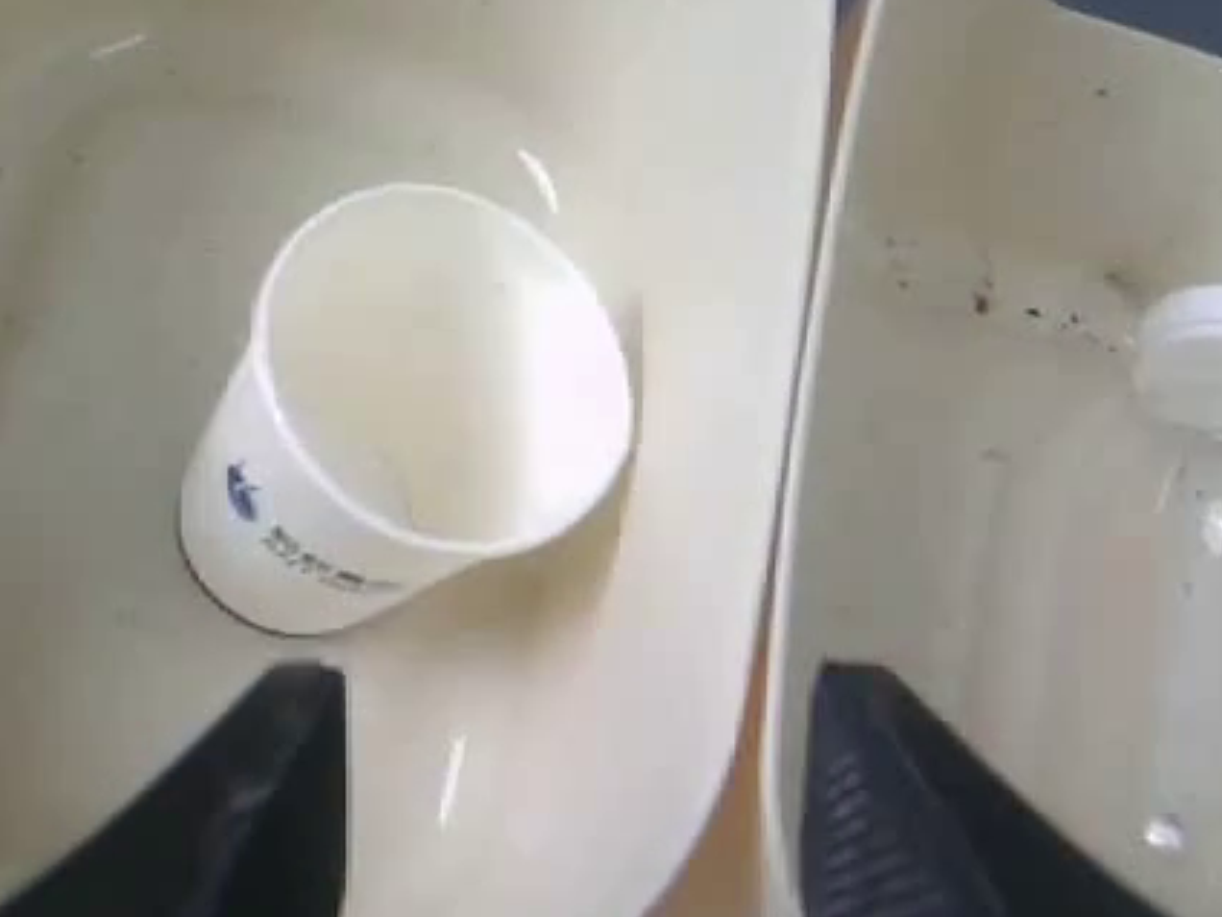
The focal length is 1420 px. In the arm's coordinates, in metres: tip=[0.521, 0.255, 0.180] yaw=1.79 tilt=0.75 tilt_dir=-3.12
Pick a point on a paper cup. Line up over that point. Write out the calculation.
Paper cup: pixel (427, 408)
Going straight down, the gripper lands at: (395, 865)
Offset right in the picture ≈ -0.002 m
Offset up in the picture ≈ 0.086 m
Picture right, in the arm's axes = (cos(yaw), sin(yaw)) = (cos(1.79), sin(1.79)) = (-0.217, 0.976)
Picture up, in the arm's axes = (-sin(yaw), cos(yaw)) = (-0.976, -0.217)
Move = offset right × picture right + offset up × picture up = -0.002 × (-0.217, 0.976) + 0.086 × (-0.976, -0.217) = (-0.084, -0.021) m
Target = tip + move = (0.521, 0.255) + (-0.084, -0.021) = (0.437, 0.234) m
Distance to move = √((-0.084)² + (-0.021)²) = 0.087 m
Lined up to begin with (within 0.02 m)? 0.087 ≥ 0.02, so no
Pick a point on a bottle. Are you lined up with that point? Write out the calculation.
Bottle: pixel (1177, 604)
Going straight down, the gripper lands at: (395, 865)
Offset right in the picture ≈ 0.197 m
Offset up in the picture ≈ 0.070 m
Picture right, in the arm's axes = (cos(yaw), sin(yaw)) = (cos(1.79), sin(1.79)) = (-0.217, 0.976)
Picture up, in the arm's axes = (-sin(yaw), cos(yaw)) = (-0.976, -0.217)
Move = offset right × picture right + offset up × picture up = 0.197 × (-0.217, 0.976) + 0.070 × (-0.976, -0.217) = (-0.111, 0.177) m
Target = tip + move = (0.521, 0.255) + (-0.111, 0.177) = (0.410, 0.432) m
Distance to move = √((-0.111)² + 0.177²) = 0.209 m
Lined up (within 0.02 m)? 0.209 ≥ 0.02, so no
